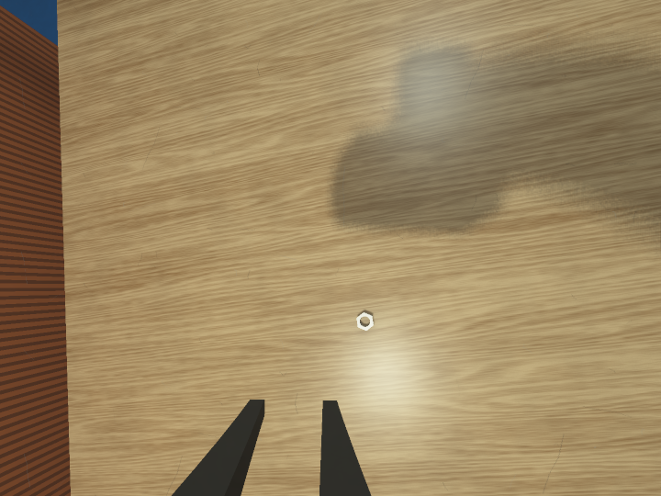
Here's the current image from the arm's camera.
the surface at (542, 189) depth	0.344 meters
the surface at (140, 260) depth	0.422 meters
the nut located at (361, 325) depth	0.355 meters
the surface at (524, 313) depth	0.335 meters
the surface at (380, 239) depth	0.369 meters
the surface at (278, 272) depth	0.387 meters
